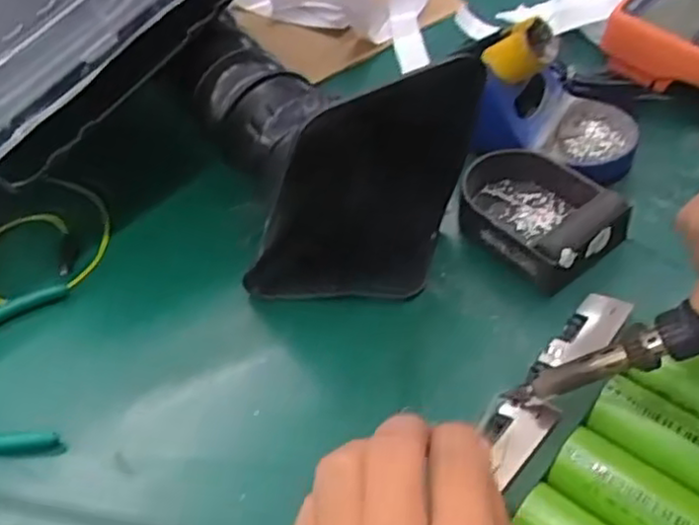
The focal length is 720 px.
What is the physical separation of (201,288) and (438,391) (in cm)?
17.5

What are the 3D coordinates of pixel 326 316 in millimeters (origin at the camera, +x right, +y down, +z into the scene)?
(-15, 34, 460)

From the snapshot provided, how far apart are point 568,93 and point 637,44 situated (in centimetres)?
7.3

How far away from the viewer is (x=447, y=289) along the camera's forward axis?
0.46 metres

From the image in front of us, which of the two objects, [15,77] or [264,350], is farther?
[264,350]

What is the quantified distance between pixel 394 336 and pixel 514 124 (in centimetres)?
18.3

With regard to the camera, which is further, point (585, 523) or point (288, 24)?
point (288, 24)

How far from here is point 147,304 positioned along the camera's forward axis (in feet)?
1.60

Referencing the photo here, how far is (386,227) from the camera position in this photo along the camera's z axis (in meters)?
0.50

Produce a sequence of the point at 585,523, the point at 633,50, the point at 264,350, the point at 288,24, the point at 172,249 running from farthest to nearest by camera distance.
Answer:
the point at 288,24 → the point at 633,50 → the point at 172,249 → the point at 264,350 → the point at 585,523

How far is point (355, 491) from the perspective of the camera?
244 mm

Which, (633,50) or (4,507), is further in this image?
(633,50)

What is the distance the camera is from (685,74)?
0.57 m

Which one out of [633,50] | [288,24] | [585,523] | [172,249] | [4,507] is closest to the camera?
[585,523]

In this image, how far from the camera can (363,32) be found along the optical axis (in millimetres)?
654

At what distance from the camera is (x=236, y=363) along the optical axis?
0.46m

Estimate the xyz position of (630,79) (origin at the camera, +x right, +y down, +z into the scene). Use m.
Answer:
(0.226, -0.147, 0.582)

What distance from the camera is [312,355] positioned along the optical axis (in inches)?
17.86

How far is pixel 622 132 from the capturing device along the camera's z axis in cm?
53.3

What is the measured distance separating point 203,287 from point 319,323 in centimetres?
9.0

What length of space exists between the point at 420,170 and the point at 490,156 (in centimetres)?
7.2

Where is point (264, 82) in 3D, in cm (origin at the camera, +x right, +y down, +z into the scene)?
(-5.4, -11.4, 45.8)

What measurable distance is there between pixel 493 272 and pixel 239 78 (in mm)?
208
